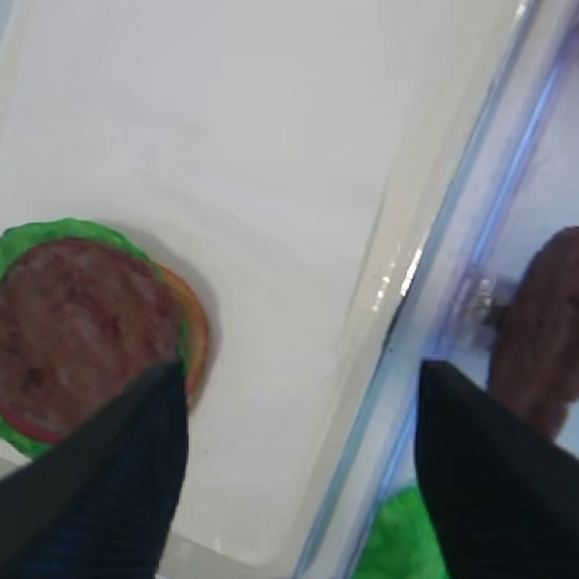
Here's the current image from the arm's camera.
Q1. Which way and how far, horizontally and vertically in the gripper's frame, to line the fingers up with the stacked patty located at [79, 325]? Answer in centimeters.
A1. 10.0 centimeters to the left, 5.3 centimeters down

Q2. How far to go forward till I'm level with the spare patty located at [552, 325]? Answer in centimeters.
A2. ~7.2 centimeters

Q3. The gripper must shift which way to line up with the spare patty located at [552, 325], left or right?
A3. right

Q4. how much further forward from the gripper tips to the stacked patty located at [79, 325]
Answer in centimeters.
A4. ~14.2 centimeters

